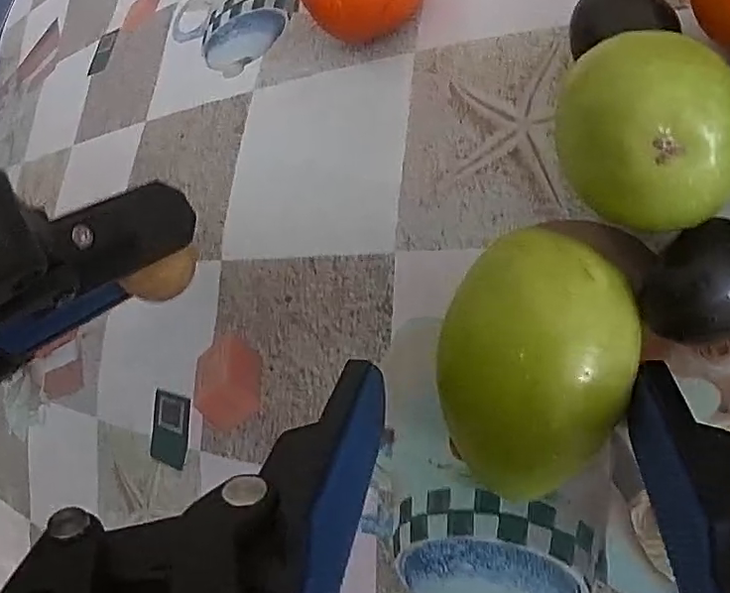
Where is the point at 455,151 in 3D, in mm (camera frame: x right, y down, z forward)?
(23, -38, 156)

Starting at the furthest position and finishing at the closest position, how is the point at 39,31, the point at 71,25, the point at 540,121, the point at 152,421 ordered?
1. the point at 39,31
2. the point at 71,25
3. the point at 152,421
4. the point at 540,121

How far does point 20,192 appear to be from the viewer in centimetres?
30.8

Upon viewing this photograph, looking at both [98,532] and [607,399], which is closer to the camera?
[98,532]

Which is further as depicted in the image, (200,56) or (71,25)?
(71,25)

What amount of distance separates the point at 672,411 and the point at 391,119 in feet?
0.375

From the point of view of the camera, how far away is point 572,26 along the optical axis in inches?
4.99

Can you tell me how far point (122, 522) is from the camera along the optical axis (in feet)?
0.684

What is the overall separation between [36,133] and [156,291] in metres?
0.233

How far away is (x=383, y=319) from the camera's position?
15.9 cm

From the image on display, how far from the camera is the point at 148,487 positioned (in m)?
0.201

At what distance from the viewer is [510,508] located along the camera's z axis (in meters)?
0.131

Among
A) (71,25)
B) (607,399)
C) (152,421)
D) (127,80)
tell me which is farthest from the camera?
(71,25)

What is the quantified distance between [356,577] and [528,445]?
0.245ft

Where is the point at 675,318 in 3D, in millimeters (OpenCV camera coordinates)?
(56, 5, 101)

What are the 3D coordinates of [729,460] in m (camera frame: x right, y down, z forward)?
(0.052, 0.026, 0.077)

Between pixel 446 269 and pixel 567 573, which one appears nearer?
pixel 567 573

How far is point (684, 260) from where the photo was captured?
0.323ft

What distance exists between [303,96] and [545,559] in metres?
0.153

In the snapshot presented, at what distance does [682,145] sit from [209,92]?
0.185 metres

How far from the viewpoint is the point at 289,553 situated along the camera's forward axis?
7.5 cm

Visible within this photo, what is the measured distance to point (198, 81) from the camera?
22.7cm

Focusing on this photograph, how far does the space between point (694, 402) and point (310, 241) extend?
0.113m
